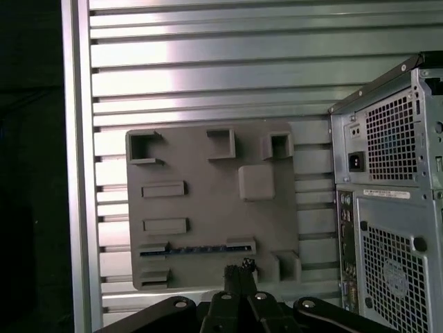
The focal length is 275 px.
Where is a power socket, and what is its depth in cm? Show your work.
Location: (356, 161)
Opposite edges: (356, 151), (356, 171)
Apparent span = 171 - 151 = 20 px
Physical span ~ 2.4 cm
Depth = focal length * physical span / apparent span = 275 * 2.4 / 20 = 33.0 cm
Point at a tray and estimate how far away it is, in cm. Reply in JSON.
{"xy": [201, 201], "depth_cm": 35.6}
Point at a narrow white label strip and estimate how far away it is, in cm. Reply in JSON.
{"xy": [384, 195], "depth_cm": 25.1}
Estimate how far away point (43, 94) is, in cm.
111.1
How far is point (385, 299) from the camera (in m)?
0.26
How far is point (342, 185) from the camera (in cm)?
34.3
